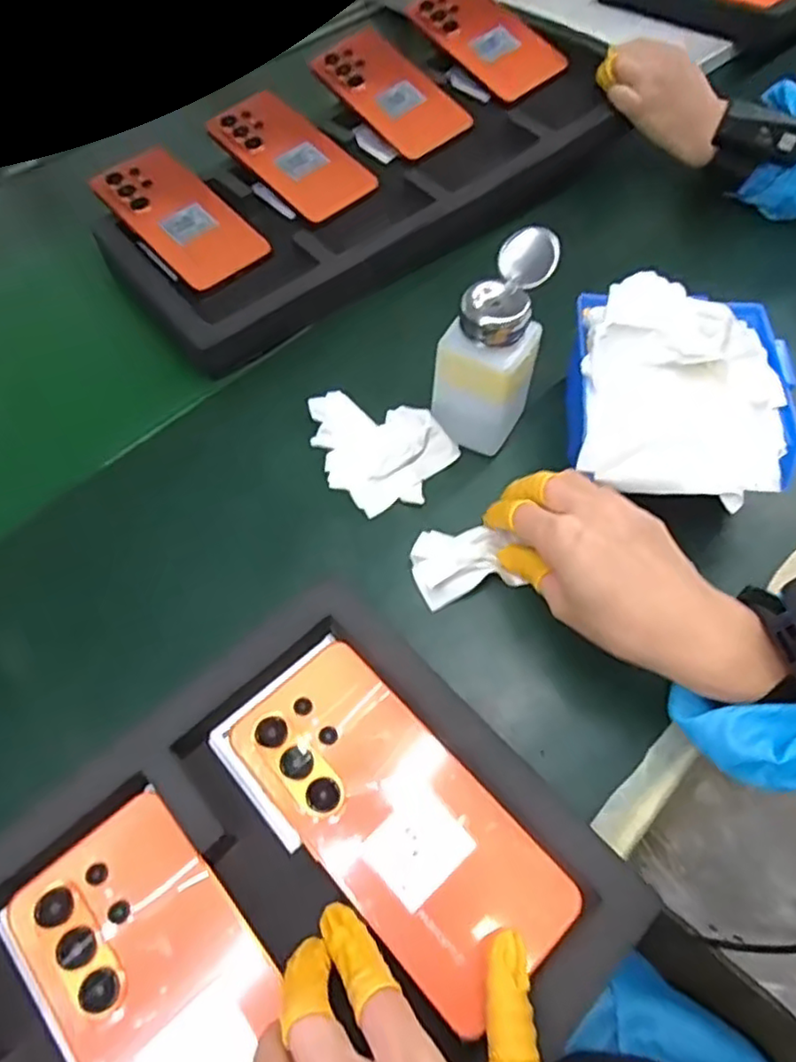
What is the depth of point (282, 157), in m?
0.58
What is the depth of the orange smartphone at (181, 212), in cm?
55.3
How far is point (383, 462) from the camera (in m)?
0.42
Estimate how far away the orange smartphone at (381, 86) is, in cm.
61.1
